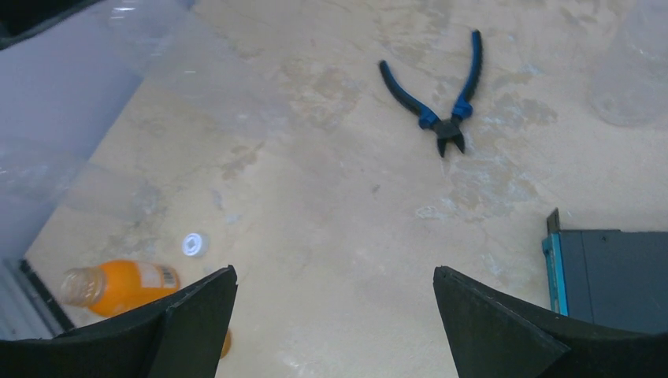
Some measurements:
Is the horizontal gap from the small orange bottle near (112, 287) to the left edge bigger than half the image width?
no
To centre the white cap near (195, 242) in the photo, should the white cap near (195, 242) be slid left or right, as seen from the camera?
right
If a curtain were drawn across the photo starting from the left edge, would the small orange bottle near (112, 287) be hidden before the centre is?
yes
